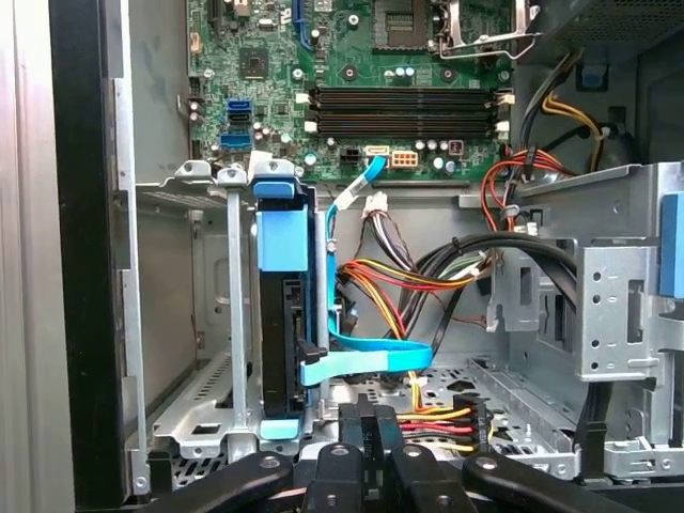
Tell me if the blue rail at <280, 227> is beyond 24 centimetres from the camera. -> No.
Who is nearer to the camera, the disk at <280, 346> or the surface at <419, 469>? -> The surface at <419, 469>.
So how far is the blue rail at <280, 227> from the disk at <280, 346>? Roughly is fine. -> 5 centimetres.
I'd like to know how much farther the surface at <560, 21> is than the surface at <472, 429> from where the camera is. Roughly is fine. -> 11 centimetres.
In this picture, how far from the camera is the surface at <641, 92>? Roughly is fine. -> 34 centimetres.
